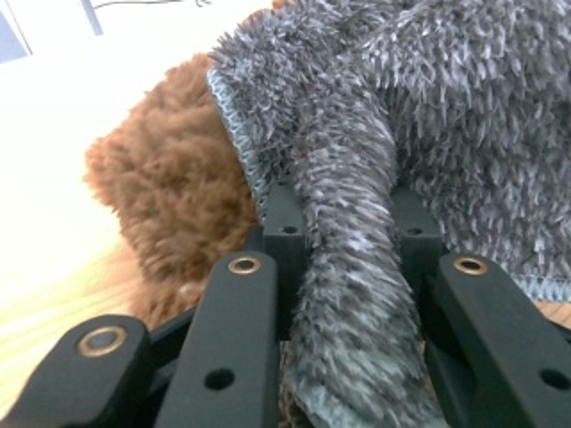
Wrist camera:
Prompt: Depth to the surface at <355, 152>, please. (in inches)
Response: It's 3.7 inches away.

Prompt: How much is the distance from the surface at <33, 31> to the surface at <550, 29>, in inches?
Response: 78.6 inches

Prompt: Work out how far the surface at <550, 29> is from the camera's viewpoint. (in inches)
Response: I'd say 3.7 inches.

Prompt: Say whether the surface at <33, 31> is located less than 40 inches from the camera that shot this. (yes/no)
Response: no

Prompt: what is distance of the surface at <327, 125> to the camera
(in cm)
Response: About 10.0 centimetres from the camera.

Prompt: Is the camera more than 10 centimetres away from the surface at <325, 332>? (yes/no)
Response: no

